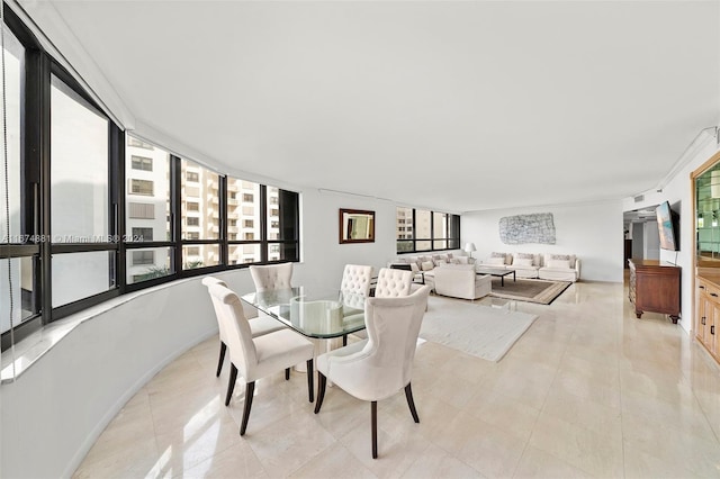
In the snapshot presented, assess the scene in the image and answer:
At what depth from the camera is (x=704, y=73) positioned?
163cm

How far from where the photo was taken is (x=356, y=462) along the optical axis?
1544 millimetres

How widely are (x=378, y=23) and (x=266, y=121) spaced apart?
1.39 m

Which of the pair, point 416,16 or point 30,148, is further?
point 30,148

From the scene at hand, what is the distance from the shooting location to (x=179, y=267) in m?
3.13

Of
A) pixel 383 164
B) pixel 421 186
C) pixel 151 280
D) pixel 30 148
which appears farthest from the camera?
pixel 421 186

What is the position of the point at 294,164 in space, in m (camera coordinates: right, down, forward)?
(-0.89, -1.01, 3.64)

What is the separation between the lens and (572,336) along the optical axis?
134 inches

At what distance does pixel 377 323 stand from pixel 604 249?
8.78 m

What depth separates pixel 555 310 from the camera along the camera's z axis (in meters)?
4.58

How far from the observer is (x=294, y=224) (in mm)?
5168

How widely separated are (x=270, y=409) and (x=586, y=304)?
5718 mm

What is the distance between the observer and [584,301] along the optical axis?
5180mm

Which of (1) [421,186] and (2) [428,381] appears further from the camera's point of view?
(1) [421,186]

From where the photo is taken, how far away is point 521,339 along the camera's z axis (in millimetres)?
3352

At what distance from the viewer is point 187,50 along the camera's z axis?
1418 mm

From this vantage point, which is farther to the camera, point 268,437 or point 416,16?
point 268,437

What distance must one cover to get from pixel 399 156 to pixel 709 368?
3.69 metres

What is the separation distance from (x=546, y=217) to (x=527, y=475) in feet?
28.0

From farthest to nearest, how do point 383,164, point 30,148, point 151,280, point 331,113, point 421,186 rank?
point 421,186, point 383,164, point 151,280, point 331,113, point 30,148

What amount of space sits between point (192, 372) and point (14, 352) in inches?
60.3

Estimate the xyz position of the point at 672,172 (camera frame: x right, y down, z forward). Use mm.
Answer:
(4622, -991, 3996)

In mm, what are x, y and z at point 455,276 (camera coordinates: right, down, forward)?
(1944, 748, 5520)
